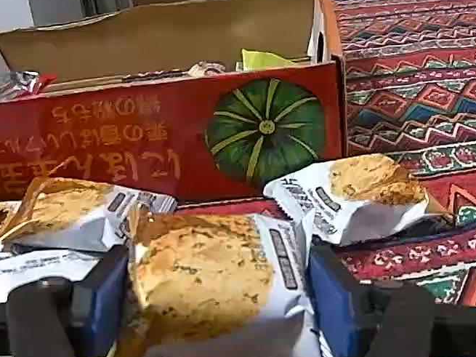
The box at (x=189, y=139): which way does the cracker packet at (x=362, y=198) have to move to get there, right or left?
Answer:
left
What horizontal direction, left or right, takes the cookie packet at (x=59, y=211) to the box at (x=189, y=139) in this picture?
Answer:
right
Do you think the cracker packet at (x=362, y=198) is narrow enough for the gripper fingers if they open to 2.5 centimetres?
Answer:
no
Using the cracker packet at (x=362, y=198) as the origin, is the box at (x=189, y=139) up or down along the image's vertical axis?
Answer:
up
